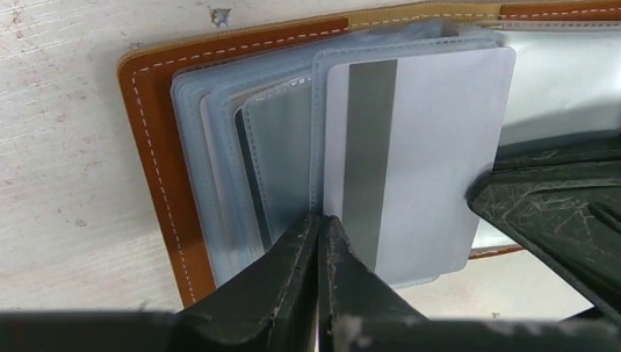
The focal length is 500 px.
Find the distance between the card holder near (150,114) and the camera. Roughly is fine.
12 cm
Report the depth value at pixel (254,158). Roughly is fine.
13 cm
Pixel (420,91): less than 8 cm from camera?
no
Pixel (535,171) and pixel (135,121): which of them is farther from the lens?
pixel (535,171)
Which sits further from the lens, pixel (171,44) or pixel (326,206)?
pixel (326,206)
